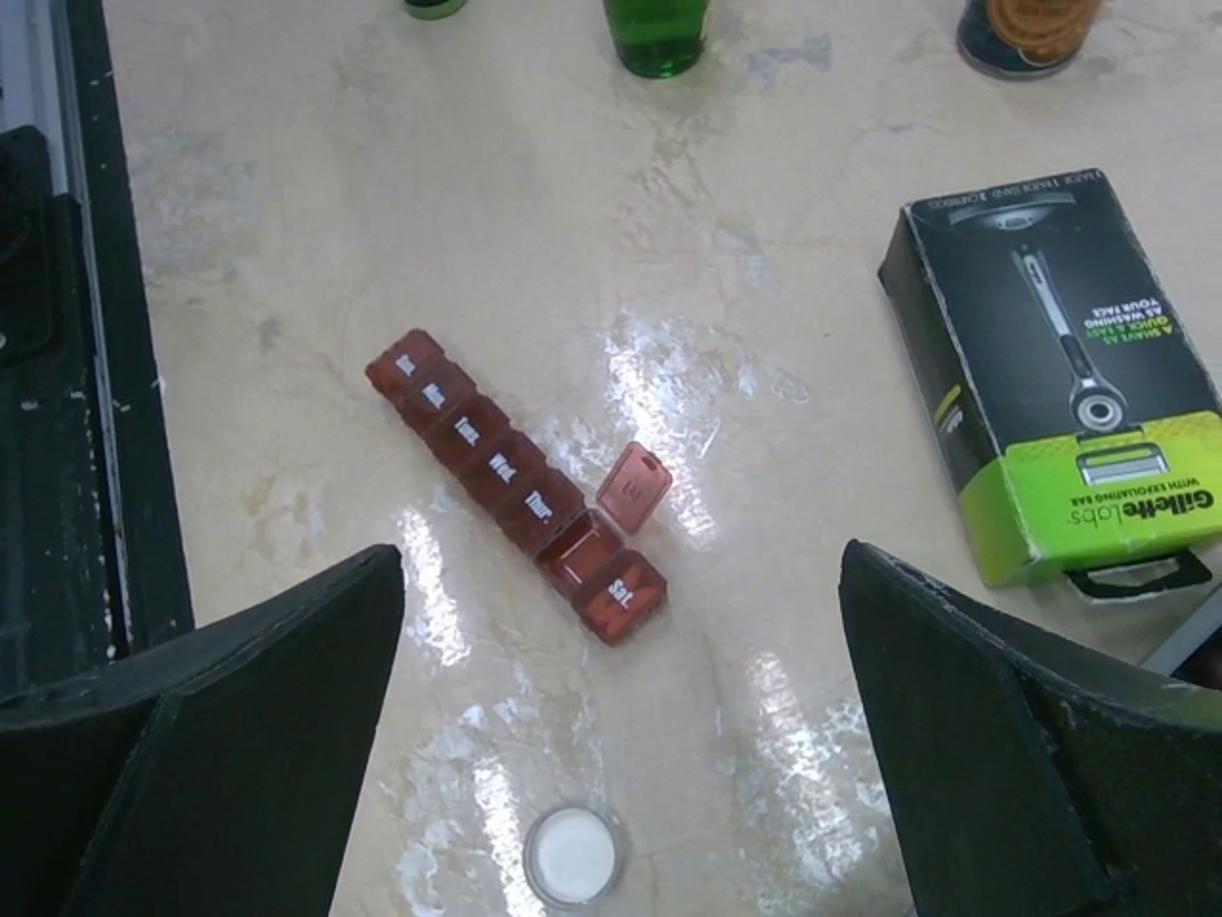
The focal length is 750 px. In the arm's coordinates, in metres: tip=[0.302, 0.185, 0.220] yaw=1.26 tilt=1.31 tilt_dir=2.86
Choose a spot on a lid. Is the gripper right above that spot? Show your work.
Lid: pixel (569, 858)
Where the gripper would land: (670, 701)
Error right in the image ≈ -0.044 m
Error up in the image ≈ -0.063 m
Image right, in the arm's axes = (cos(yaw), sin(yaw)) = (cos(1.26), sin(1.26)) = (0.306, 0.952)
Image up, in the arm's axes = (-sin(yaw), cos(yaw)) = (-0.952, 0.306)
Move = error right × image right + error up × image up = -0.044 × (0.306, 0.952) + (-0.063) × (-0.952, 0.306) = (0.047, -0.061) m
Target = tip + move = (0.302, 0.185) + (0.047, -0.061) = (0.349, 0.124) m
Distance to move = √(0.047² + (-0.061)²) = 0.077 m
Lined up (within 0.02 m)? 0.077 ≥ 0.02, so no
